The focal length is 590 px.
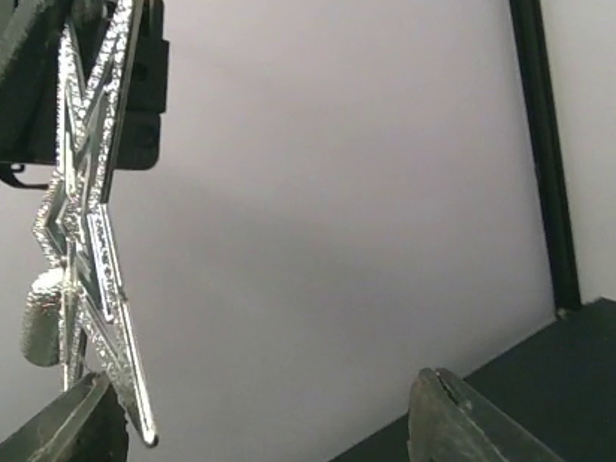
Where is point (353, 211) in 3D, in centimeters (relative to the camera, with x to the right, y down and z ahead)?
(5.6, -2.5, 75.2)

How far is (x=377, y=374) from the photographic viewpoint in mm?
823

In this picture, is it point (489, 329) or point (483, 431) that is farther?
point (489, 329)

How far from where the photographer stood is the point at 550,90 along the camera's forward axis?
33.35 inches

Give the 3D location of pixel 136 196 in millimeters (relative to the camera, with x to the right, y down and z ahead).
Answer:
(-182, -37, 608)

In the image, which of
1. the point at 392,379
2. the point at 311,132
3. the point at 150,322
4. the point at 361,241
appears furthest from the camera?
the point at 392,379

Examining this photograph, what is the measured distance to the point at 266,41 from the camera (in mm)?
646

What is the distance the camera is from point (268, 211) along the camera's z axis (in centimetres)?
69.0

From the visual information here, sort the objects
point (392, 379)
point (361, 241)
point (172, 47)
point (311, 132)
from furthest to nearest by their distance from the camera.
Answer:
point (392, 379), point (361, 241), point (311, 132), point (172, 47)

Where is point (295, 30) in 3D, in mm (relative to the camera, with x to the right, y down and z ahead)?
(-15, -230, 662)

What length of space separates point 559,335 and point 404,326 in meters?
0.227

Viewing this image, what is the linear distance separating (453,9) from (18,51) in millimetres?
742

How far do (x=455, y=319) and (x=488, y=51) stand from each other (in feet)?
1.245

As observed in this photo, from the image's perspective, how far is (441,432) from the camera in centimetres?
8.5

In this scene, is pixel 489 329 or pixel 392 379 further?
pixel 489 329

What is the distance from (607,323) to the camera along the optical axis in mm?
870

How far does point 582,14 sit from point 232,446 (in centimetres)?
70.1

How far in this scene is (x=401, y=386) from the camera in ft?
2.788

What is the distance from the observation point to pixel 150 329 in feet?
2.120

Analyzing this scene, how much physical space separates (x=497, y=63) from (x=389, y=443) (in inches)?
20.69

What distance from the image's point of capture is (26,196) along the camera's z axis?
1.808 feet

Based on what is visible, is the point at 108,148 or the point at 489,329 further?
the point at 489,329

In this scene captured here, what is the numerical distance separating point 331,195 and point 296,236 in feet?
0.223
